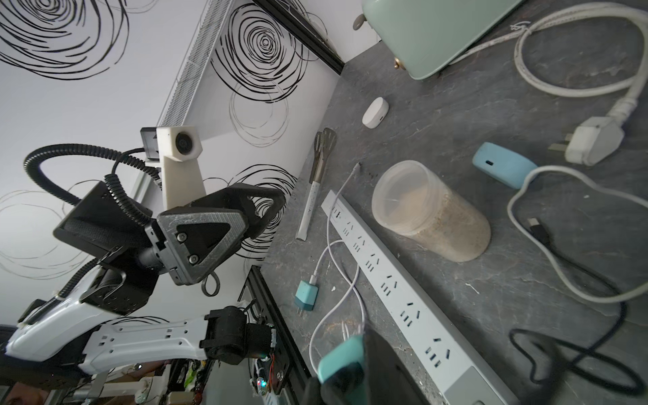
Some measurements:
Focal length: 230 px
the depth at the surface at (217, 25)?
611 millimetres
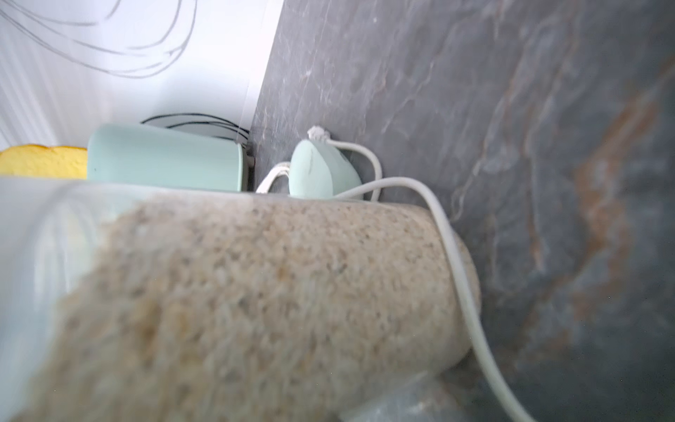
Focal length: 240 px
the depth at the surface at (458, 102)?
108 millimetres
